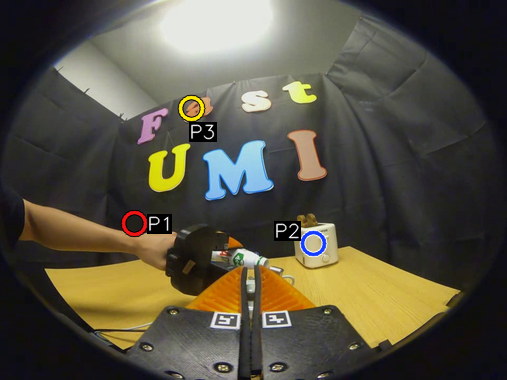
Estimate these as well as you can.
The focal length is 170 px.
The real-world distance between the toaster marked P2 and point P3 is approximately 127.0 centimeters.
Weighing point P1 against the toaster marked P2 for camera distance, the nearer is the toaster marked P2.
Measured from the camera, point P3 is 108.5 centimeters away.
